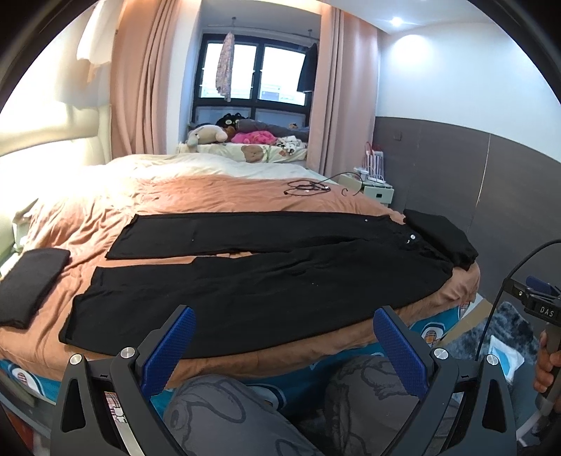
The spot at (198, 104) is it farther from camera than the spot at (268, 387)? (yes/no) Yes
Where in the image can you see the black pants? (252, 277)
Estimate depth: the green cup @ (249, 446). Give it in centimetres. Not in frame
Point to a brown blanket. (196, 196)
